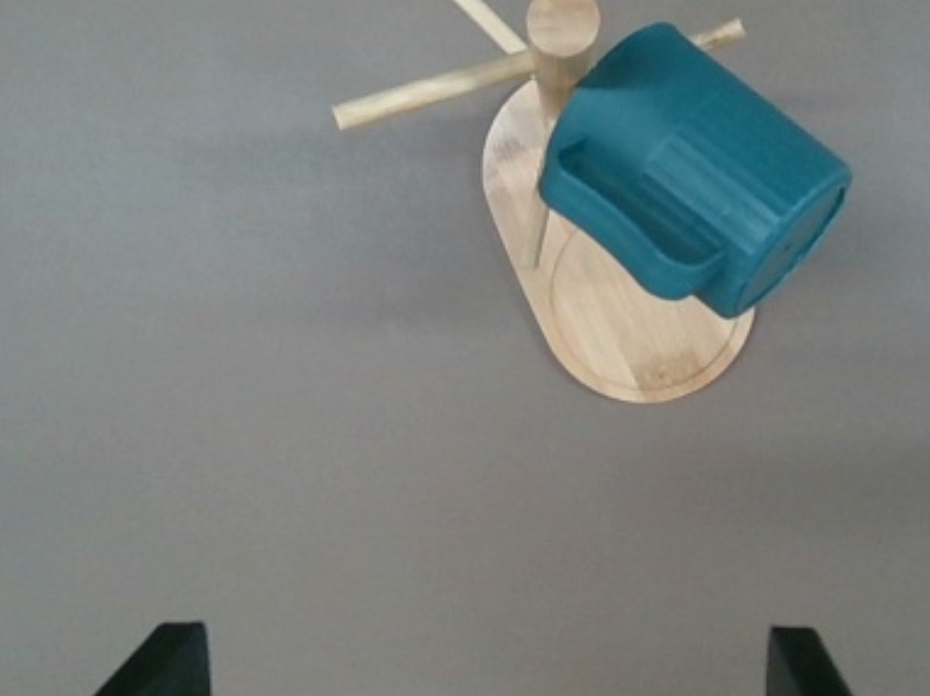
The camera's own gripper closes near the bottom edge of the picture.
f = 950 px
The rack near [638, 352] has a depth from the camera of 23.5 inches.
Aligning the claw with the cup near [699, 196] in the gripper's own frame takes 2.5 inches right and 3.7 inches up.
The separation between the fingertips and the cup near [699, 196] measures 8.5 inches.
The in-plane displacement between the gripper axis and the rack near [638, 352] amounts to 2.6 inches right and 0.3 inches up.
